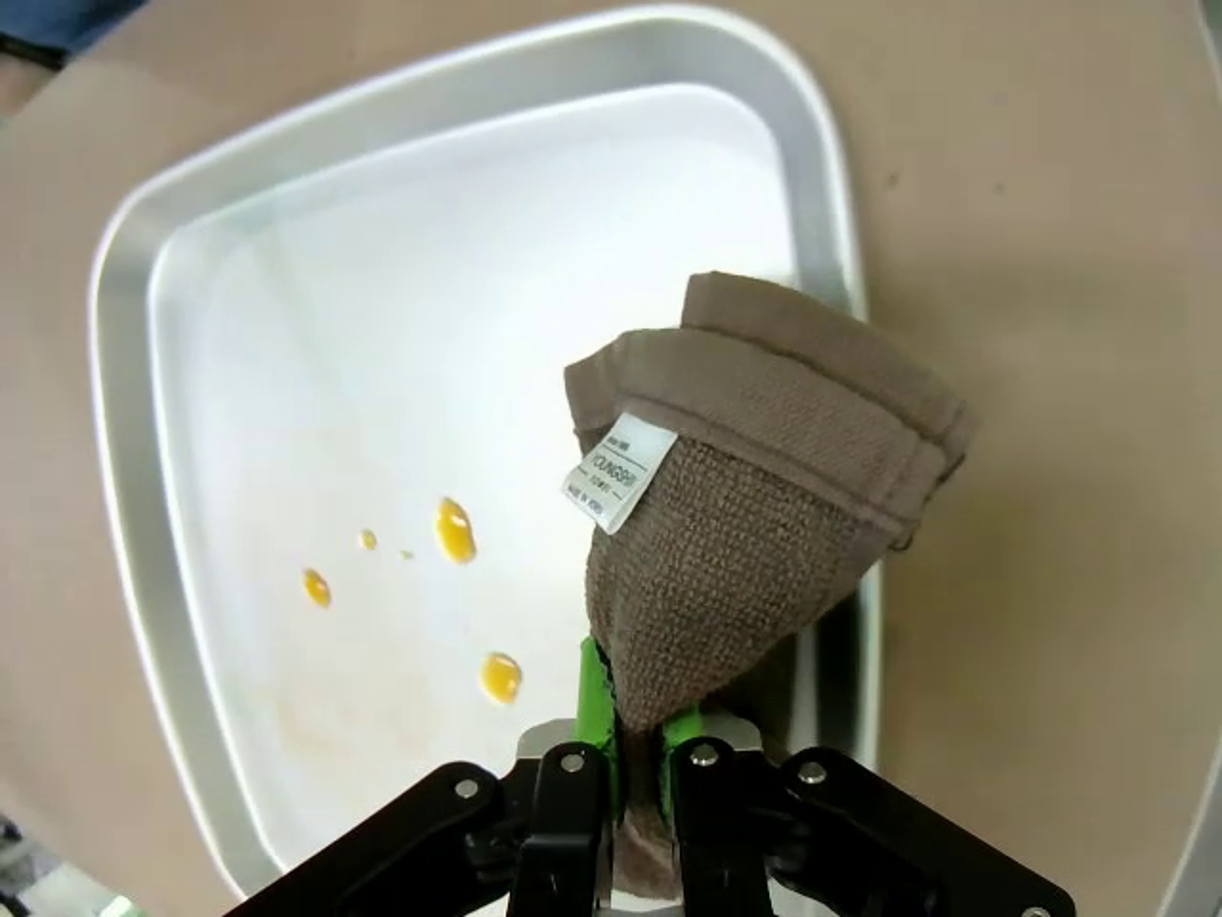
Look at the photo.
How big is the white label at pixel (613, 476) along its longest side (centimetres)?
Around 1.9cm
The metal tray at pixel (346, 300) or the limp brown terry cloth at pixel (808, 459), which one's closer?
The limp brown terry cloth
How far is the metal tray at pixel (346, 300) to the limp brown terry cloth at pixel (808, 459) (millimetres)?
Around 179mm
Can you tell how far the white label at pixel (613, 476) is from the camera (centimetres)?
Around 12.0cm
